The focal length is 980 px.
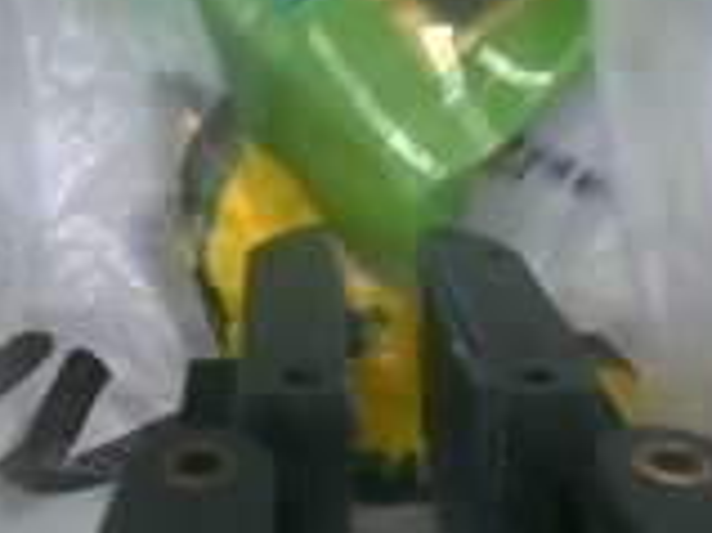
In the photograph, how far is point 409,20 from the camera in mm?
122

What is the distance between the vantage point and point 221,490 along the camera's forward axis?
0.212 ft

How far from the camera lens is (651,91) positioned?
0.433 feet

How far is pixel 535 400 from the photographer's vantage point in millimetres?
74

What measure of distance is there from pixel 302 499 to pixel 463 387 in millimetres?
16

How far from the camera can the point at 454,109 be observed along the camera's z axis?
10.7 centimetres

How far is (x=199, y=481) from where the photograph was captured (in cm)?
6.6

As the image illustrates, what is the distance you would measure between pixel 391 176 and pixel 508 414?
39 millimetres

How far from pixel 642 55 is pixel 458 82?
0.119 ft

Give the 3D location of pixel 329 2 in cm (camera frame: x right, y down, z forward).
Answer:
(-0.4, -3.4, 12.5)

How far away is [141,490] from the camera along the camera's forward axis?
0.210 ft

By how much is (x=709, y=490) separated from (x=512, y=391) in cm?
1.5

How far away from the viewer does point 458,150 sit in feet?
0.347

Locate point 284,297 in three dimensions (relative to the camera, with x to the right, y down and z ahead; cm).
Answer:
(-0.7, 0.3, 8.9)
